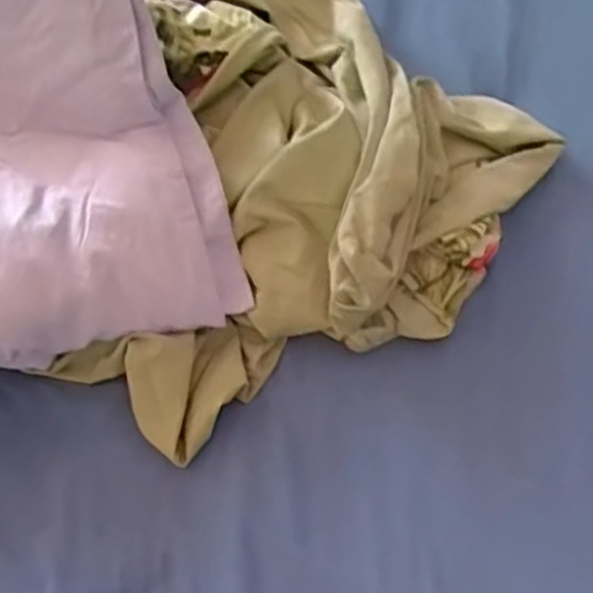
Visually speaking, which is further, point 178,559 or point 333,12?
point 333,12

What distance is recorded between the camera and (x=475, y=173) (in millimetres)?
784

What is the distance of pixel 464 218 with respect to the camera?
0.77 metres

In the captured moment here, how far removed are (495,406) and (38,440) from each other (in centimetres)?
45.4

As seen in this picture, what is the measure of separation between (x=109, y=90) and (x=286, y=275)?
23.9cm

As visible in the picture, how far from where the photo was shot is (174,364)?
27.61 inches

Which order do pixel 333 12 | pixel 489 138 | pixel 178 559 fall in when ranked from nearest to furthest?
pixel 178 559, pixel 489 138, pixel 333 12

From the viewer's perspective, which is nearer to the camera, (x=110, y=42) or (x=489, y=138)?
(x=110, y=42)

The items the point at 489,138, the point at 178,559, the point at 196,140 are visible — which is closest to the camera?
the point at 178,559

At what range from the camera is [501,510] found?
26.58 inches

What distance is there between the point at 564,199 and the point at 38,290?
1.788ft

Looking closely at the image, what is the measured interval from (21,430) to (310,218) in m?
0.35

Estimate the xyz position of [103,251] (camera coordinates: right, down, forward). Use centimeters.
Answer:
(-17.8, -3.7, 68.4)

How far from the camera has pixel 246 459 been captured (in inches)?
27.87

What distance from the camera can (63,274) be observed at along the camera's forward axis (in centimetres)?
67.1

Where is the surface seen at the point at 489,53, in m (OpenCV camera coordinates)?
(0.215, -0.262, 0.905)

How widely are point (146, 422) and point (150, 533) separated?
108 millimetres

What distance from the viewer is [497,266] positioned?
2.601 ft

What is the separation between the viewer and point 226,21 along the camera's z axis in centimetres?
80.4

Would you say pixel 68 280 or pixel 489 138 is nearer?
pixel 68 280

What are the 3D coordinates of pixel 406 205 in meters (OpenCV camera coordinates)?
(0.105, -0.081, 0.741)

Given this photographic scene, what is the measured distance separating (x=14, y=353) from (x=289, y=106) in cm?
37.4

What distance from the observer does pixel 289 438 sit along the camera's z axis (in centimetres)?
71.5
